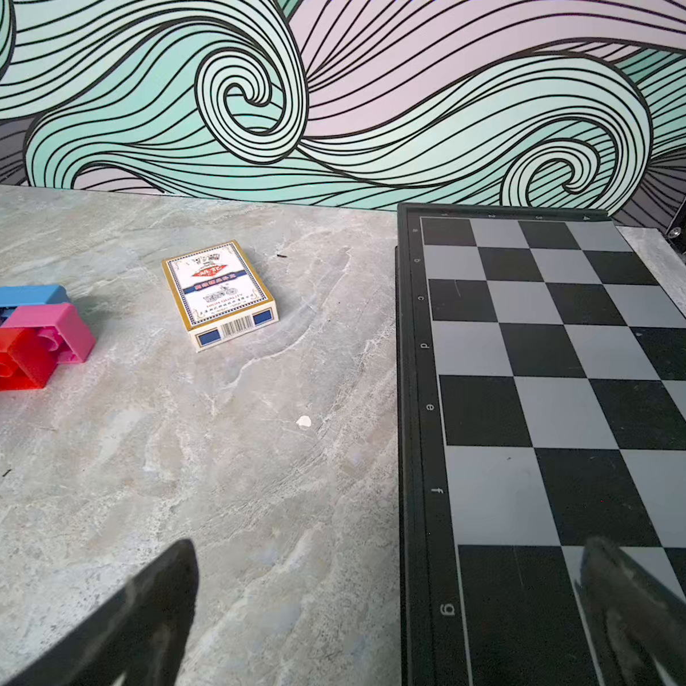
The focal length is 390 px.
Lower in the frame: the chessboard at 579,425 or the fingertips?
The fingertips
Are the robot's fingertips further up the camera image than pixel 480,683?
Yes
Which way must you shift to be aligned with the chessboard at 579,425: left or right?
Right
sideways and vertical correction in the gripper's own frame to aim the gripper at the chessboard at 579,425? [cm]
Right by 9.3 centimetres, down by 2.9 centimetres
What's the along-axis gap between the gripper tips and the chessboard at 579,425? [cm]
8.6 centimetres
